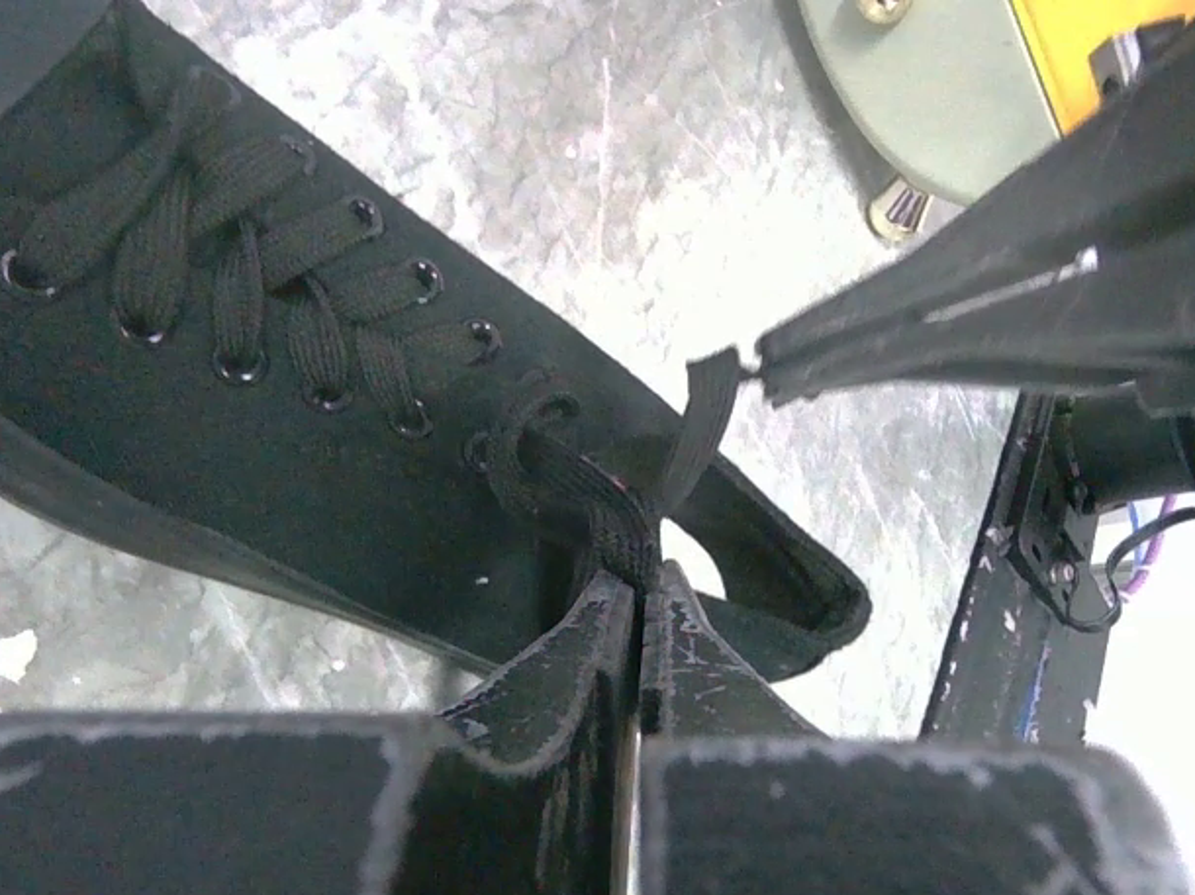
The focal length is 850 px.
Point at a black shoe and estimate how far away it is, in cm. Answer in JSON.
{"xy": [185, 343], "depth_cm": 15.0}
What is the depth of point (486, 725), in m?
0.08
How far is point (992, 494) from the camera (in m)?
0.42
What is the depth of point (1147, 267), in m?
0.13
